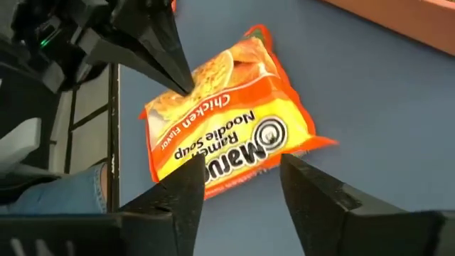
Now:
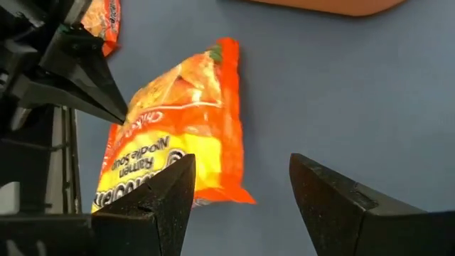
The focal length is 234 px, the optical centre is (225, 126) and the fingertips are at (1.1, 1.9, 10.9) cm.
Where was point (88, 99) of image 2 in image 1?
[154, 64]
